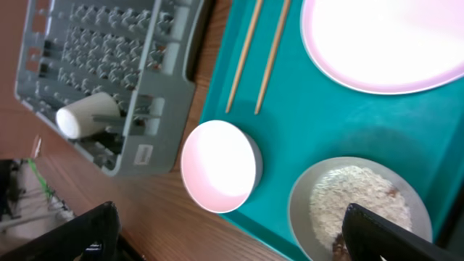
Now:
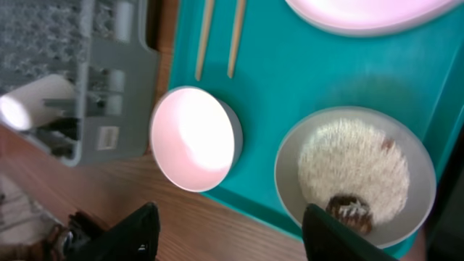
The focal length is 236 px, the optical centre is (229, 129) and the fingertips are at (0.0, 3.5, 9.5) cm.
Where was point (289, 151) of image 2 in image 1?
[303, 187]
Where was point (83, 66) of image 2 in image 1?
[134, 93]
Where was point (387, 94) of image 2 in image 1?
[395, 148]
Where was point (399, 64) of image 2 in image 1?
[407, 122]
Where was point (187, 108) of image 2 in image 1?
[215, 136]
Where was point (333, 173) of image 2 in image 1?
[342, 211]
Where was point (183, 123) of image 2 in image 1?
[210, 149]
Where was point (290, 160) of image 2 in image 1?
[303, 195]
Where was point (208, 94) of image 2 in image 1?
[236, 128]
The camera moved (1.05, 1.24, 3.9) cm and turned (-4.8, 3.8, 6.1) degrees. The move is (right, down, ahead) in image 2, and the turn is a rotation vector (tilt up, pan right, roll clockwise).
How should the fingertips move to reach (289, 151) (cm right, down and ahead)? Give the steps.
Same point in image 1: (303, 187)
Lens distortion: small
With the camera's turn undone = (303, 187) rotated by (4.8, -3.8, -6.1) degrees = (290, 159)
Parallax in y = 159 - 151 = 8 px, too small to triangulate
Depth ≈ 22.9 cm
Right of the camera = (x - centre x) · depth / focal length = (289 - 229) · 22.9 / 236 = 5.8 cm
Down from the camera = (y - centre y) · depth / focal length = (151 - 129) · 22.9 / 236 = 2.1 cm
Offset = (right, down, depth) - fingertips = (5.8, 2.1, 22.9) - (0.0, 3.5, 9.5) = (5.8, -1.4, 13.4) cm
Would closing now pinch that exact spot? no
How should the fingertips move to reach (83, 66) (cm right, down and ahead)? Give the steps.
Same point in image 1: (134, 93)
Lens distortion: small
With the camera's turn undone = (134, 93) rotated by (4.8, -3.8, -6.1) degrees = (109, 83)
Parallax in x = 109 - 83 = 26 px
Pixels from centre = 109 - 229 = -120 px
Depth = (focal length · move right - pixels from centre · move ahead) / parallax = (236 · 1.05 - (-120) · 3.9) / 26 = (247.8 - (-468)) / 26 = 715.8 / 26 = 27.5 cm
Right of the camera ≈ -17.2 cm
Down from the camera ≈ -7.5 cm
Offset = (right, down, depth) - fingertips = (-17.2, -7.5, 27.5) - (0.0, 3.5, 9.5) = (-17.2, -11.0, 18.0) cm
Would closing now pinch that exact spot? no
